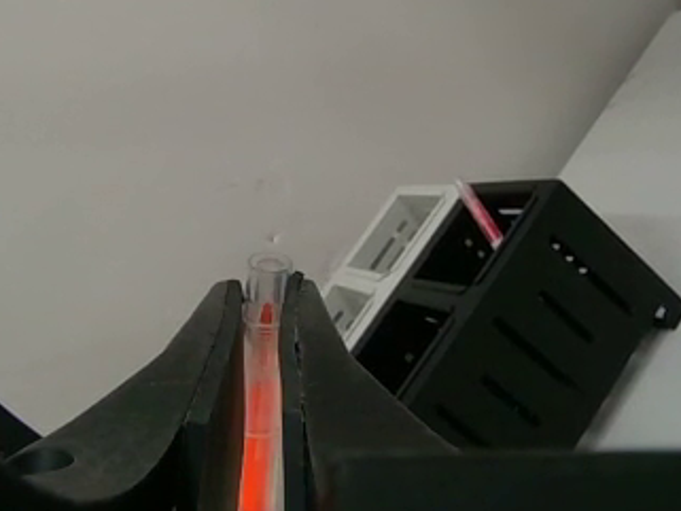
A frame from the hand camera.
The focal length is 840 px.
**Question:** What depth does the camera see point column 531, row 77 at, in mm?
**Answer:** about 815 mm

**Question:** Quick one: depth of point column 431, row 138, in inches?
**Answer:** about 31 in

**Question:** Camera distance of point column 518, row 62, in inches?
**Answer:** about 32 in

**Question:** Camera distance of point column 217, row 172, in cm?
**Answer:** about 72 cm

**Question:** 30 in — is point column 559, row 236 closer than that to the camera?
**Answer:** yes

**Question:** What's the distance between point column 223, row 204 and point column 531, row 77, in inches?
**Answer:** about 13 in

